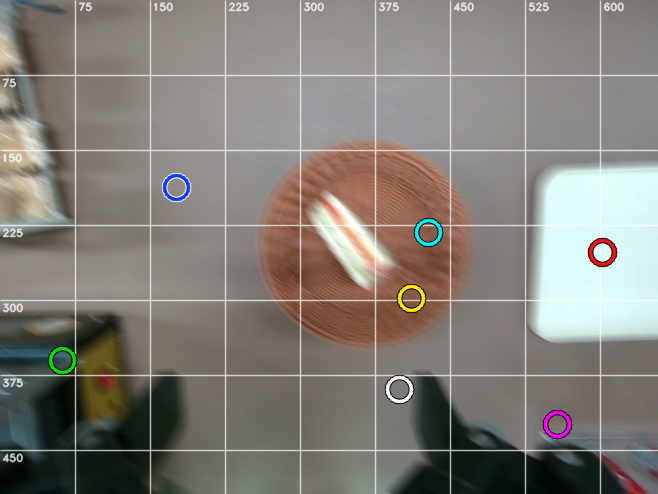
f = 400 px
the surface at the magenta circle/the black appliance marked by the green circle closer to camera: black appliance marked by the green circle
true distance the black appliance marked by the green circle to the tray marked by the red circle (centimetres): 78.3
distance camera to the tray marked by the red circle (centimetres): 60.3
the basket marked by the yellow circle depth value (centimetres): 60.7
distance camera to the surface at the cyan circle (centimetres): 59.3
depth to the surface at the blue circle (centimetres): 60.6
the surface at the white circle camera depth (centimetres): 65.6
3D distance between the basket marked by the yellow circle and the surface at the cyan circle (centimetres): 10.4
